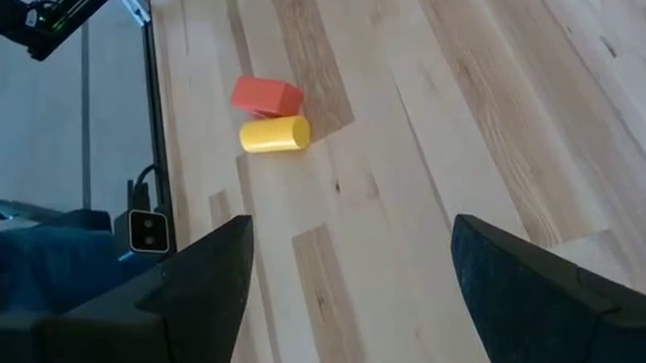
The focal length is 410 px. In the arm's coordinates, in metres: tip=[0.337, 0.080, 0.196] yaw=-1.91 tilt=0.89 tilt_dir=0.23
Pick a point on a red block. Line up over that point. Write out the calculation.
Red block: at (270, 98)
Going straight down, the gripper lands at: (501, 281)
Offset right in the picture ≈ -0.165 m
Offset up in the picture ≈ 0.166 m
Picture right, in the arm's axes = (cos(yaw), sin(yaw)) = (cos(-1.91), sin(-1.91)) = (-0.333, -0.943)
Picture up, in the arm's axes = (-sin(yaw), cos(yaw)) = (0.943, -0.333)
Move = offset right × picture right + offset up × picture up = -0.165 × (-0.333, -0.943) + 0.166 × (0.943, -0.333) = (0.211, 0.100) m
New position = tip + move = (0.337, 0.080) + (0.211, 0.100) = (0.548, 0.180) m
Length of the move = √(0.211² + 0.100²) = 0.233 m
Lined up before the move (within 0.02 m)? 0.233 ≥ 0.02, so no
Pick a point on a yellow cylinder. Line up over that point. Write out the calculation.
Yellow cylinder: at (279, 135)
Going straight down, the gripper lands at: (501, 281)
Offset right in the picture ≈ -0.159 m
Offset up in the picture ≈ 0.131 m
Picture right, in the arm's axes = (cos(yaw), sin(yaw)) = (cos(-1.91), sin(-1.91)) = (-0.333, -0.943)
Picture up, in the arm's axes = (-sin(yaw), cos(yaw)) = (0.943, -0.333)
Move = offset right × picture right + offset up × picture up = -0.159 × (-0.333, -0.943) + 0.131 × (0.943, -0.333) = (0.176, 0.106) m
New position = tip + move = (0.337, 0.080) + (0.176, 0.106) = (0.513, 0.186) m
Length of the move = √(0.176² + 0.106²) = 0.205 m
Lined up before the move (within 0.02 m)? 0.205 ≥ 0.02, so no
